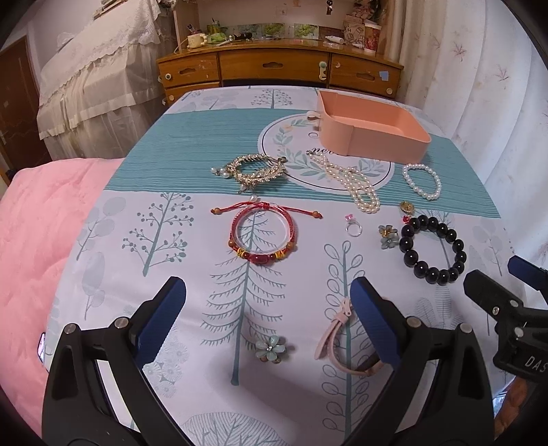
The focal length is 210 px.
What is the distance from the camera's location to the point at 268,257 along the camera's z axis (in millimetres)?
178

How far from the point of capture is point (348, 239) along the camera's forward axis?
0.194 meters

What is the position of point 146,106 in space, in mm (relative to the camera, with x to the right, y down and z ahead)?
(-687, -611, 922)

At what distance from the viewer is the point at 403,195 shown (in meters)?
0.228

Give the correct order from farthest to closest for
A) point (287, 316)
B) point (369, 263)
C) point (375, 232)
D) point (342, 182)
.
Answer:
point (342, 182)
point (375, 232)
point (369, 263)
point (287, 316)

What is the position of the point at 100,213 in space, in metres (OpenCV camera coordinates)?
(-0.231, -0.003, 0.223)

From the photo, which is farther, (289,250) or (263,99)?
(263,99)

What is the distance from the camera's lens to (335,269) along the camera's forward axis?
176 mm

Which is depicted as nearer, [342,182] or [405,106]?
[342,182]

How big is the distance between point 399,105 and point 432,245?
0.448 meters

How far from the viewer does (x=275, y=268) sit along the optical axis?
0.585 feet

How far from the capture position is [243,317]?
153 mm

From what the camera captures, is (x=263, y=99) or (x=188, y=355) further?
(x=263, y=99)

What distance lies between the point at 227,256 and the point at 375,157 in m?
0.240

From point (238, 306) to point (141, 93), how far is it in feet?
3.967

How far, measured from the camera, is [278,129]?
0.319 meters

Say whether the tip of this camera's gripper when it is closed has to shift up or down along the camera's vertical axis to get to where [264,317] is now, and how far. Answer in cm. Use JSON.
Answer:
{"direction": "down", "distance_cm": 4.6}

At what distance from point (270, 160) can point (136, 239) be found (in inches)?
7.51

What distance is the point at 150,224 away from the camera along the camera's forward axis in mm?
210

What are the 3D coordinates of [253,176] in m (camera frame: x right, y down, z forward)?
(-0.017, -0.043, 0.228)

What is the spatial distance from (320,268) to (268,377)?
10.3 centimetres

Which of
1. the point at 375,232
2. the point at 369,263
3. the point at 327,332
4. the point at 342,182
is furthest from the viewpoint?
the point at 342,182

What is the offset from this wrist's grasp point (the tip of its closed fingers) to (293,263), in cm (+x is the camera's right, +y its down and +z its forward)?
(2.2, 0.7, 5.0)

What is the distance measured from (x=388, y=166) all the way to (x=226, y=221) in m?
0.232

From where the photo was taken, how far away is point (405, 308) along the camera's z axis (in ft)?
0.480

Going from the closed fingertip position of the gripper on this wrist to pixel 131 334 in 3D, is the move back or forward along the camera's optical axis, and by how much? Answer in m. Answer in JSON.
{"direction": "back", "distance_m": 0.071}

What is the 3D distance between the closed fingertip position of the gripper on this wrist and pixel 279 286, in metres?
0.046
